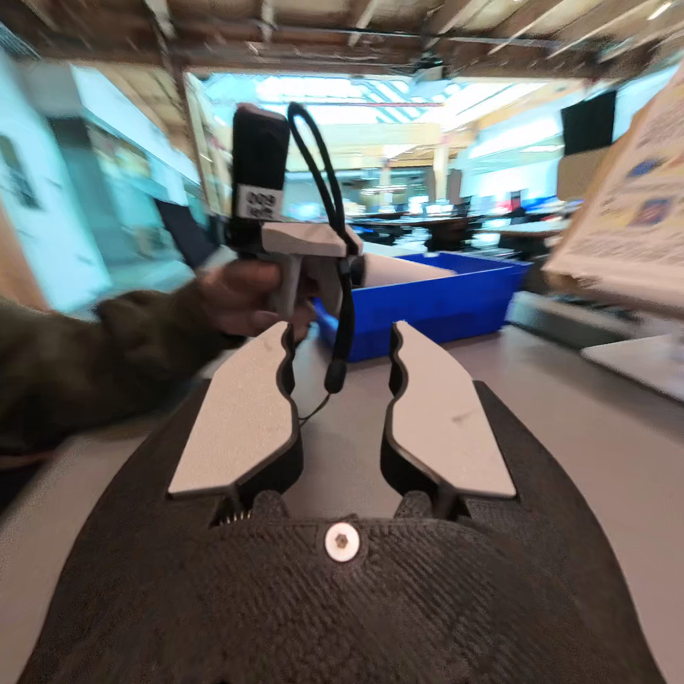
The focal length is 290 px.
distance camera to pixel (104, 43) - 361.6 cm
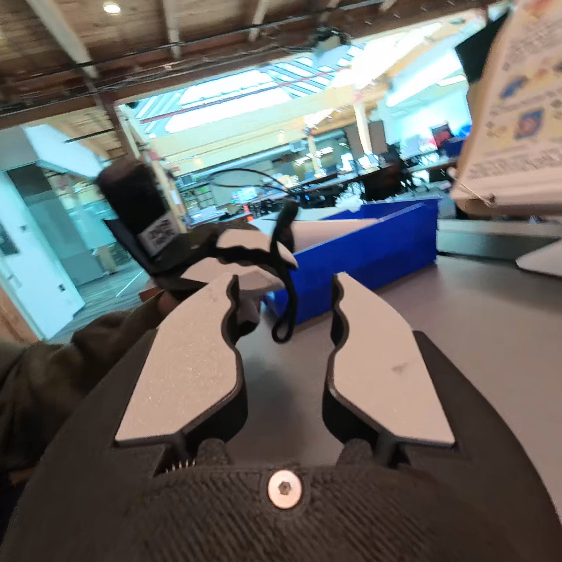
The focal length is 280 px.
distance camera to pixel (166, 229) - 27.7 cm
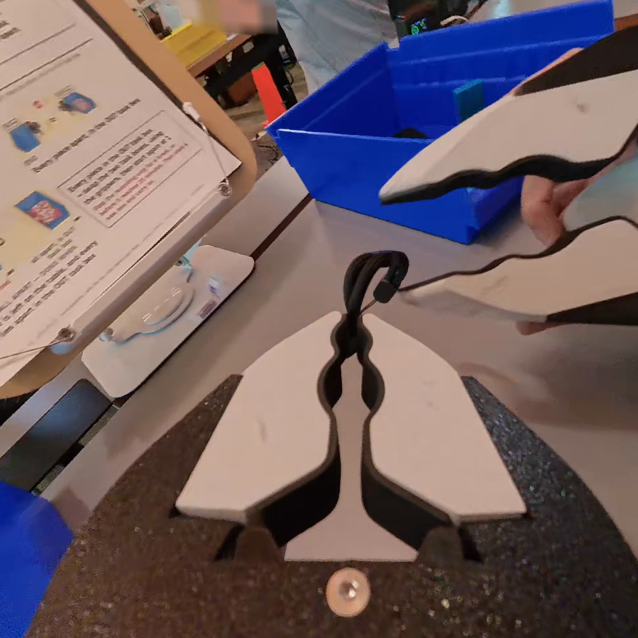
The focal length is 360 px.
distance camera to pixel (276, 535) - 6.6 cm
